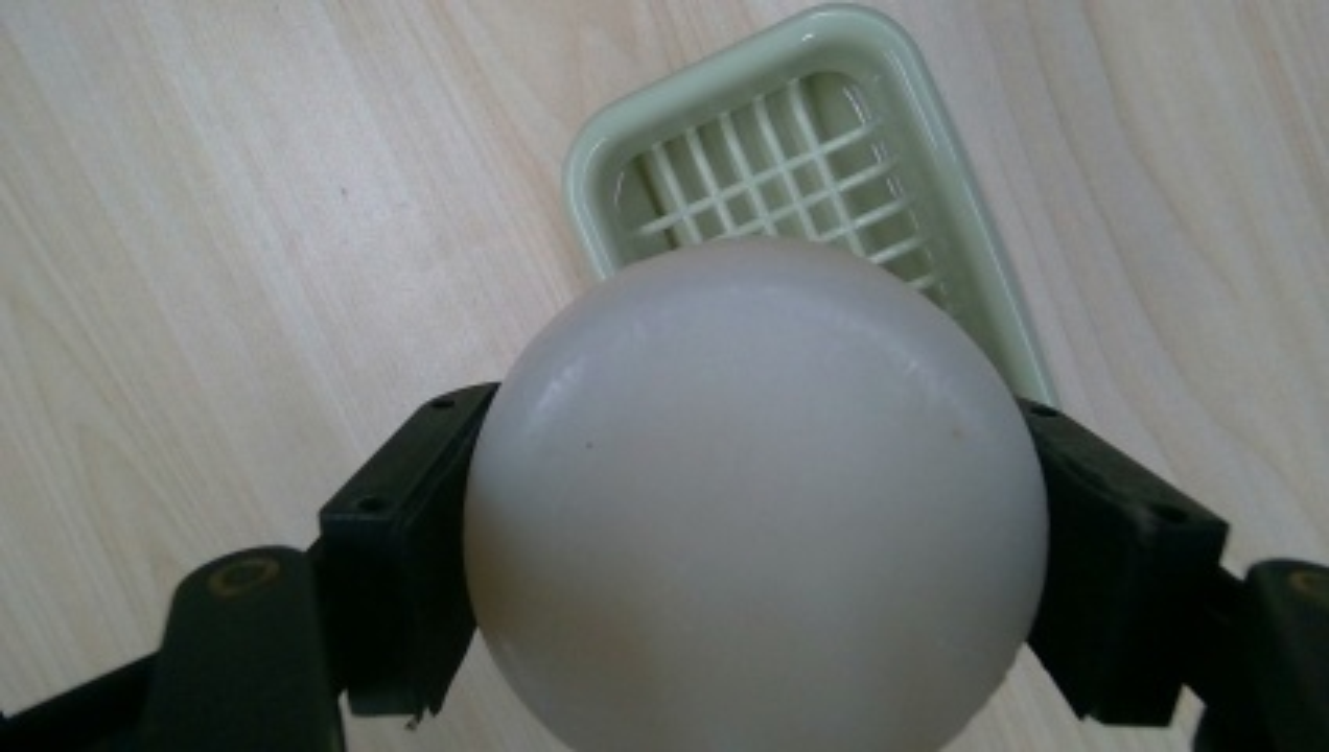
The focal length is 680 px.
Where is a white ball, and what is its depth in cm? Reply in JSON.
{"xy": [760, 512], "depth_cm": 6.9}
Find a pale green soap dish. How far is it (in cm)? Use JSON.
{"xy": [791, 142], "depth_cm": 17.2}
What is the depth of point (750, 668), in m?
0.071
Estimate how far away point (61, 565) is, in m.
0.203
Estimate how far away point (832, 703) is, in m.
0.071
